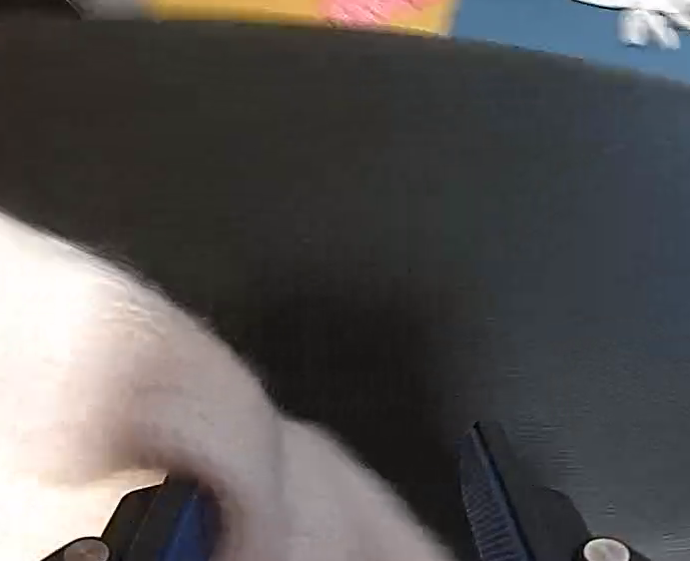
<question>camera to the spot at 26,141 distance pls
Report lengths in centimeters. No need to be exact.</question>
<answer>33 cm or so.</answer>
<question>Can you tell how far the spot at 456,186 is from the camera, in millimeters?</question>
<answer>267 mm, roughly.</answer>
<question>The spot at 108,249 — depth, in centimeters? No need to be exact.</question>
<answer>28 cm.</answer>
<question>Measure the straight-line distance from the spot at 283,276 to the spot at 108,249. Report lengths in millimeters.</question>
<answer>Roughly 92 mm in a straight line.</answer>
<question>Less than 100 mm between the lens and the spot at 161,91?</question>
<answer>No</answer>
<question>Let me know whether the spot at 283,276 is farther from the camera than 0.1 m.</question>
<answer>Yes</answer>
